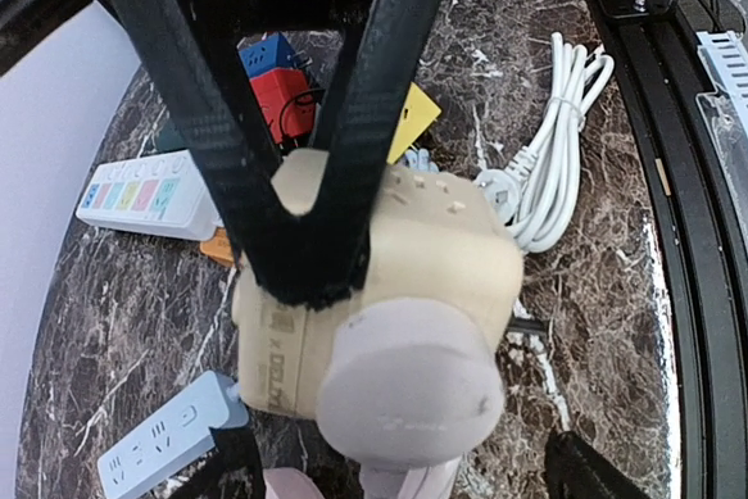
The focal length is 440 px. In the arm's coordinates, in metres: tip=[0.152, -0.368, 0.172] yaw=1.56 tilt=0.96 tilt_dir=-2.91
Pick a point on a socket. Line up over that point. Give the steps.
Socket: pixel (172, 438)
Spot straight below the gripper: (410, 460)
Offset right in the image: about -0.233 m
Offset up in the image: about -0.004 m
Image right, in the arm's axes = (cos(yaw), sin(yaw)) = (cos(1.56), sin(1.56)) = (0.011, 1.000)
Image up, in the arm's axes = (-sin(yaw), cos(yaw)) = (-1.000, 0.011)
Move = offset right * image right + offset up * image up = -0.233 * (0.011, 1.000) + (-0.004) * (-1.000, 0.011) = (0.001, -0.233) m
Target = tip + move = (0.152, -0.368) + (0.001, -0.233) = (0.153, -0.601) m
Length of the move = sqrt(0.001^2 + (-0.233)^2) = 0.233 m
Already lined up (within 0.02 m)? 0.233 >= 0.02, so no
